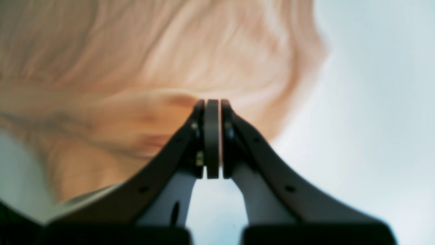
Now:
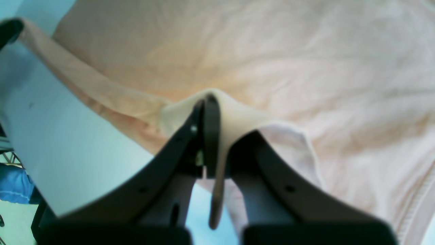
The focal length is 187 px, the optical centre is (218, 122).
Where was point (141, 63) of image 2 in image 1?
[22, 15]
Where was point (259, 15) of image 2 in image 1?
out of view
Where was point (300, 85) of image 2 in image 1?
out of view
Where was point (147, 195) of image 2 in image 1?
on the gripper
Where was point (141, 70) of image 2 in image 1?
[23, 21]
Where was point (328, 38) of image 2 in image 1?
out of view
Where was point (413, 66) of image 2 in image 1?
out of view
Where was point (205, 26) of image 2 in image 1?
out of view
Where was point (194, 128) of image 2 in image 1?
on the gripper
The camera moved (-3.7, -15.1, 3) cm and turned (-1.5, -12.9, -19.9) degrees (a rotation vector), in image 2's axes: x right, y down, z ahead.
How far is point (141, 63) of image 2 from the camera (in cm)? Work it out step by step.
Same point in image 1: (22, 15)
Lens distortion: too large to triangulate
Estimated depth ≈ 27.8 cm
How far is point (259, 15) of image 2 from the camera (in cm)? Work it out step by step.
Same point in image 1: out of view, so can't triangulate
Estimated depth ≈ 22.9 cm
